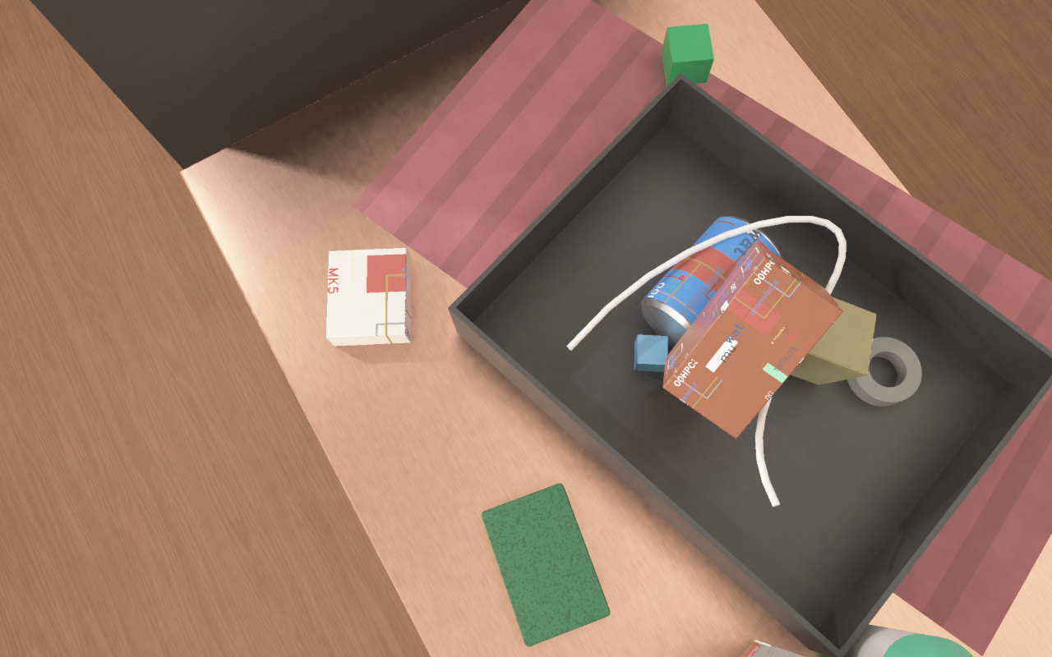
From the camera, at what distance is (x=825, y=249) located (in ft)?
2.502

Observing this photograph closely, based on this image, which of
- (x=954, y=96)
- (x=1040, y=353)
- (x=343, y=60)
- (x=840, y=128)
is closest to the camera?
(x=1040, y=353)

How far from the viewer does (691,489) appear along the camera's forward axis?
2.310ft

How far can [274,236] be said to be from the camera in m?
0.783

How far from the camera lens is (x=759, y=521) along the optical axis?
2.281 feet

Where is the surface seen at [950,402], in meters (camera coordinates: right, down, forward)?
(0.373, 0.065, 0.720)

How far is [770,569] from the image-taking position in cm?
68.4

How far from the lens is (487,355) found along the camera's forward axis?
2.356 feet

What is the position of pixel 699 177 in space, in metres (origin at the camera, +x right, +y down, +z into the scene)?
(0.167, -0.144, 0.786)

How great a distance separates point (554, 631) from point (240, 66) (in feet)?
2.011

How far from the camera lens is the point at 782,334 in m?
0.578

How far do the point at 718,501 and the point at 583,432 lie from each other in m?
0.141

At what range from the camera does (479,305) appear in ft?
2.396

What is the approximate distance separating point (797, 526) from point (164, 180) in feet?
4.281

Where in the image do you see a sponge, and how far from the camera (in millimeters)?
[545, 564], 660 millimeters

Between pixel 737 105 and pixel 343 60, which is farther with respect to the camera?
pixel 343 60

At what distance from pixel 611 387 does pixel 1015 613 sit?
37.7 centimetres

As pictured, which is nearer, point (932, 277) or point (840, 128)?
point (932, 277)
